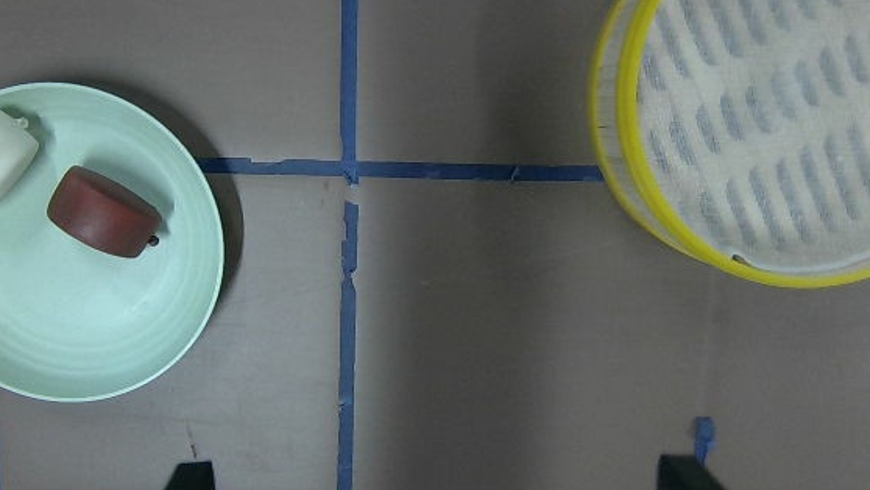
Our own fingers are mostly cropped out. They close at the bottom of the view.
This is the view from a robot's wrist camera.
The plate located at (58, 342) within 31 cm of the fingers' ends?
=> No.
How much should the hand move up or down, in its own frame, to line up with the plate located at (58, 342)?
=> Down by 5.9 cm.
